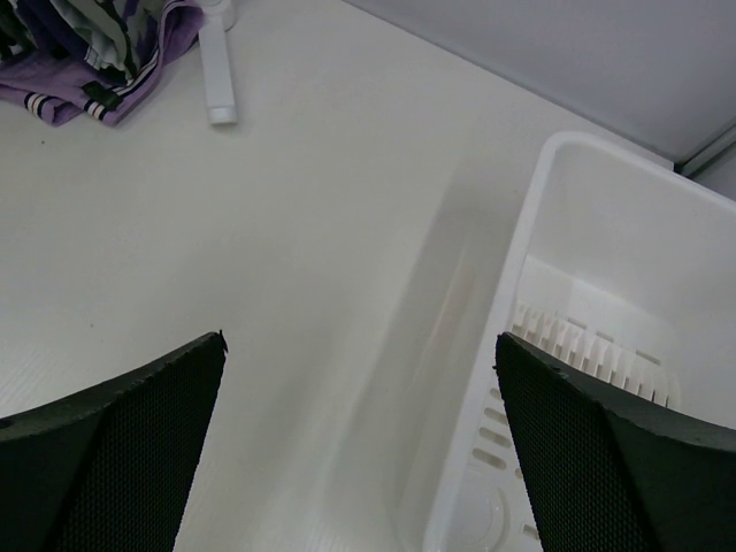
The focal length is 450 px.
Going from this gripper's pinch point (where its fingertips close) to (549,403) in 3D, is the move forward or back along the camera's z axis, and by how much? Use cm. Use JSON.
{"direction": "back", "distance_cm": 4.3}

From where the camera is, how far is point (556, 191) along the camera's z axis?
38.6 cm

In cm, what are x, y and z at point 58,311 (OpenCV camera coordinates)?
(-26.3, 2.7, 37.8)

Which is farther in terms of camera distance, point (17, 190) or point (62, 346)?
point (17, 190)

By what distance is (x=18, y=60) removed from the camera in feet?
1.468

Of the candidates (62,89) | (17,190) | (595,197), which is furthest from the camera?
(62,89)

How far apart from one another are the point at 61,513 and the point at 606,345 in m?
0.464

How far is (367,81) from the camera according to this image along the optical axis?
560mm

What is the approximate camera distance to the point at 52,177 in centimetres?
42.5

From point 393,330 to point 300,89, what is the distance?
312 mm

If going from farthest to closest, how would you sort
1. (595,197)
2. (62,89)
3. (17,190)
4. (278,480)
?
(62,89) > (17,190) > (595,197) > (278,480)

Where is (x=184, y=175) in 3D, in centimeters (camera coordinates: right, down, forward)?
(-18.6, -10.6, 45.4)

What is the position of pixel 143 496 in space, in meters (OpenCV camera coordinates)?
(-0.048, 0.046, 0.096)

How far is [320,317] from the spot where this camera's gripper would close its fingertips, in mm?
275

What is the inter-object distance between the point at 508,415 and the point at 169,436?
0.095m

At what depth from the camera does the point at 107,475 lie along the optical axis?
83 mm

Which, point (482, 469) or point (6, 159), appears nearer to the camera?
point (482, 469)

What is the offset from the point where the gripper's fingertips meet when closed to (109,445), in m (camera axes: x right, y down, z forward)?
(-0.045, 0.011, -0.066)

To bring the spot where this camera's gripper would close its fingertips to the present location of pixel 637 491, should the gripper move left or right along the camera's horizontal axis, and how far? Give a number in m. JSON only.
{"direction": "right", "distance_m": 0.048}

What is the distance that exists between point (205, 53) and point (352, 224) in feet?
0.851

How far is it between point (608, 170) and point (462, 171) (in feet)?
0.634

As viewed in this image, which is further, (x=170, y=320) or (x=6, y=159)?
(x=6, y=159)

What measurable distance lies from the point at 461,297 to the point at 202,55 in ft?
1.279

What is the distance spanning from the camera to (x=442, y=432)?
1.307 feet

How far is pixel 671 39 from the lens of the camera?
527 millimetres

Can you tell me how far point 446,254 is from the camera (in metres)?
0.477

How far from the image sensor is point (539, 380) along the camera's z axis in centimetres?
11.3
